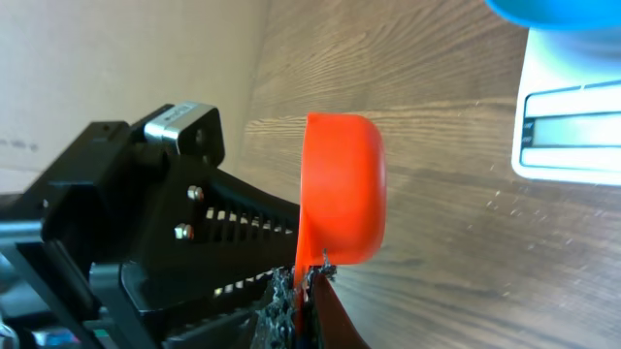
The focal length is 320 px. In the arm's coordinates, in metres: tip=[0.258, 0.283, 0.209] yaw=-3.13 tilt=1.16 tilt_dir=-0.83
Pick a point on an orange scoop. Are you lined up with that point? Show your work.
Orange scoop: pixel (343, 166)
Where the gripper would land, going straight down: (583, 285)
Offset right in the picture ≈ 0.009 m, after correcting for the viewing angle (in raw pixels, the point is left of the landing spot)
Offset up in the picture ≈ 0.038 m
Picture right, in the arm's axes = (cos(yaw), sin(yaw)) = (cos(-3.13), sin(-3.13)) = (-1.000, -0.012)
Picture up, in the arm's axes = (-sin(yaw), cos(yaw)) = (0.012, -1.000)
Move = offset right · picture right + offset up · picture up = 0.009 · (-1.000, -0.012) + 0.038 · (0.012, -1.000) = (-0.009, -0.038) m
Target = tip + move = (0.258, 0.283) + (-0.009, -0.038) = (0.249, 0.245) m
Length of the move = √((-0.009)² + (-0.038)²) = 0.039 m
Lined up (within 0.02 m)? 0.039 ≥ 0.02, so no
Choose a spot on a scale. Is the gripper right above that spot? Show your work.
Scale: pixel (568, 111)
Where the gripper would land, going straight down: (583, 285)
Offset right in the picture ≈ 0.023 m, after correcting for the viewing angle (in raw pixels, the point is left of the landing spot)
Offset up in the picture ≈ 0.113 m
Picture right, in the arm's axes = (cos(yaw), sin(yaw)) = (cos(-3.13), sin(-3.13)) = (-1.000, -0.012)
Picture up, in the arm's axes = (-sin(yaw), cos(yaw)) = (0.012, -1.000)
Move = offset right · picture right + offset up · picture up = 0.023 · (-1.000, -0.012) + 0.113 · (0.012, -1.000) = (-0.022, -0.113) m
Target = tip + move = (0.258, 0.283) + (-0.022, -0.113) = (0.236, 0.170) m
Length of the move = √((-0.022)² + (-0.113)²) = 0.115 m
Lined up (within 0.02 m)? 0.115 ≥ 0.02, so no
